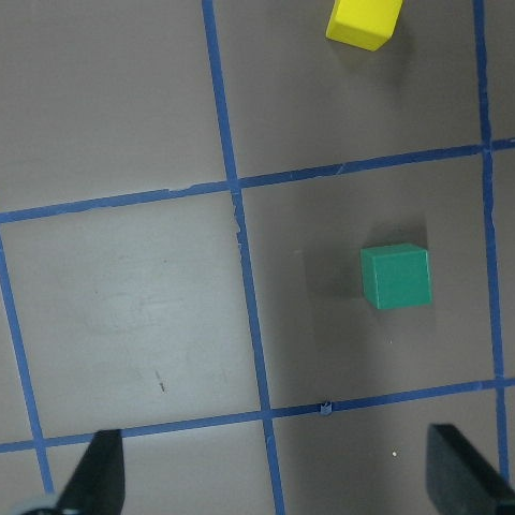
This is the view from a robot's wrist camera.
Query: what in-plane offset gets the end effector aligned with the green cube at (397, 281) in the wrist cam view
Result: right 13.1 centimetres, up 0.6 centimetres
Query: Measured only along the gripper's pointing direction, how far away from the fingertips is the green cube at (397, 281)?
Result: 28.3 centimetres
